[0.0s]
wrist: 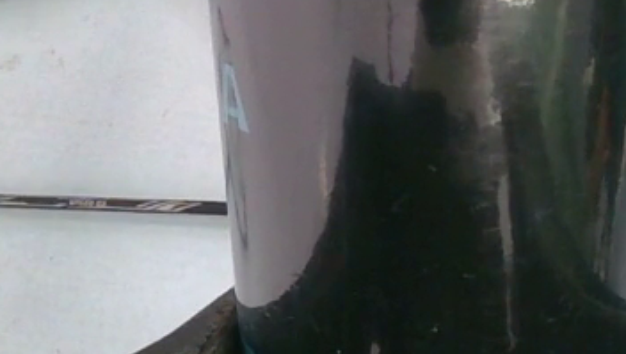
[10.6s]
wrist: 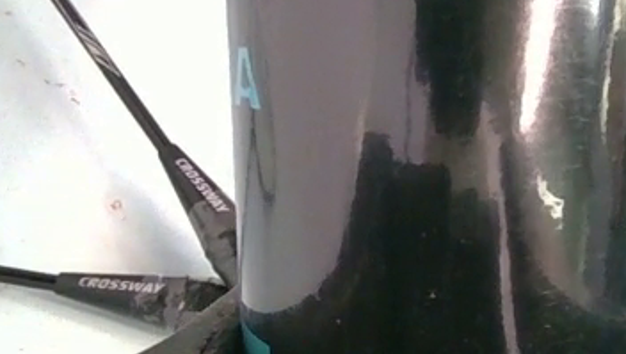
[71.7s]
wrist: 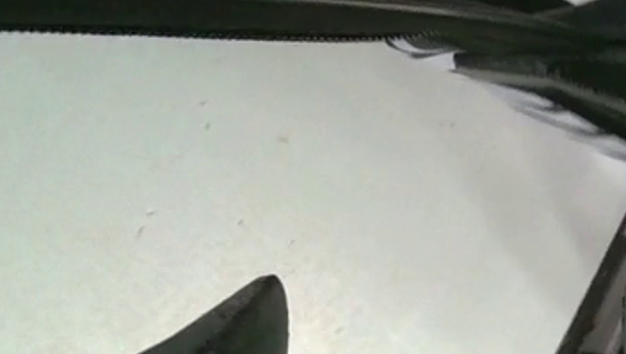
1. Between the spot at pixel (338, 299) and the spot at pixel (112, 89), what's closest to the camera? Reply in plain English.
It looks like the spot at pixel (112, 89) is nearer.
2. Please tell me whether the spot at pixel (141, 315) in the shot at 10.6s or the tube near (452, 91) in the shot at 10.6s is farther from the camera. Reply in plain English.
The spot at pixel (141, 315) in the shot at 10.6s is farther.
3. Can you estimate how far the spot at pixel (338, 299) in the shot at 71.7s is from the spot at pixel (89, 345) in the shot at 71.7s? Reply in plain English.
About 0.106 m, straight-line.
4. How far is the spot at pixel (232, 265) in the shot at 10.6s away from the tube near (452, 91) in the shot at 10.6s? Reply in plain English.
approx 0.234 m
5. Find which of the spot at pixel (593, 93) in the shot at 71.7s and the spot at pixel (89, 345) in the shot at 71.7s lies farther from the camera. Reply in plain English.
The spot at pixel (89, 345) in the shot at 71.7s, by depth.
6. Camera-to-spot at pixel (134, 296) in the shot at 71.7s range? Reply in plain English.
I'd say 0.292 m.
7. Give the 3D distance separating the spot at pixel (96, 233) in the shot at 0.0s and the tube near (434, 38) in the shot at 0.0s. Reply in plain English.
Just about 0.344 m.
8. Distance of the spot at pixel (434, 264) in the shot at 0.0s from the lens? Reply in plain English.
It's about 0.089 m away.
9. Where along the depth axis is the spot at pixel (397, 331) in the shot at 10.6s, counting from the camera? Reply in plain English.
Looks like 0.090 m.
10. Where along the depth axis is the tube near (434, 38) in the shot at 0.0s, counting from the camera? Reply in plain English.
Maybe 0.081 m.
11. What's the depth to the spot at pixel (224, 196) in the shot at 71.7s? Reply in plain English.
I'd say 0.313 m.
